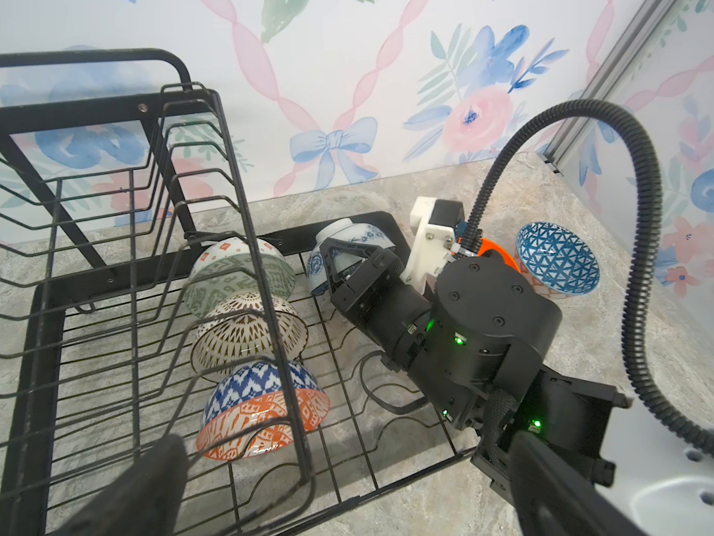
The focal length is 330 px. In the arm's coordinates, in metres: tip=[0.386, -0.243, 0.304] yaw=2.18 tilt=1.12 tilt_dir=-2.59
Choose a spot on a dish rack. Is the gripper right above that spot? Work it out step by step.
Dish rack: at (34, 118)
Spot straight below the gripper: (311, 510)
Gap right in the picture ~ -0.209 m
Gap up in the picture ~ 0.200 m
Picture right, in the arm's axes = (cos(yaw), sin(yaw)) = (cos(2.18), sin(2.18)) = (-0.572, 0.820)
Picture up, in the arm's axes = (-sin(yaw), cos(yaw)) = (-0.820, -0.572)
Move = gap right * picture right + gap up * picture up = -0.209 * (-0.572, 0.820) + 0.200 * (-0.820, -0.572) = (-0.044, -0.286) m
Goal = tip + move = (0.386, -0.243) + (-0.044, -0.286) = (0.342, -0.529) m
Length of the move = sqrt((-0.044)**2 + (-0.286)**2) = 0.289 m
Lined up (within 0.02 m)? 0.289 >= 0.02, so no
